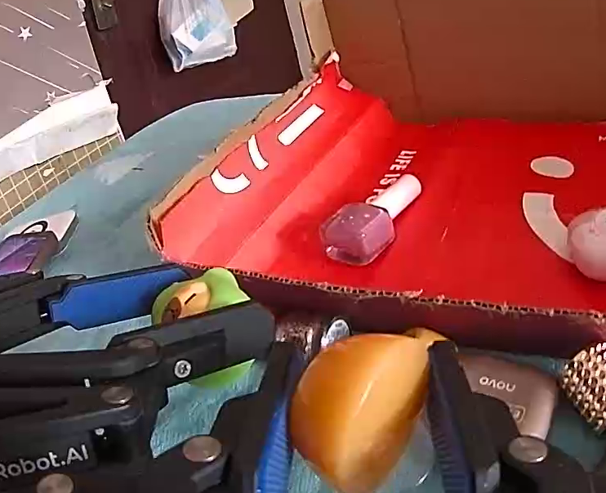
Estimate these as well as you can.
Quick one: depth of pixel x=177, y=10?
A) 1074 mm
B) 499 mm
A
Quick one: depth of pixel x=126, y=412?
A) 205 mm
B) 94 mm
B
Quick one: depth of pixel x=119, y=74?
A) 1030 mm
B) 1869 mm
A
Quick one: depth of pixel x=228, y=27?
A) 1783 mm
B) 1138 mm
B
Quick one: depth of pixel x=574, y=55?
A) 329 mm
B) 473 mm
A
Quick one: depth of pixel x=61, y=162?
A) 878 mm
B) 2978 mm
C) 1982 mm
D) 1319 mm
A
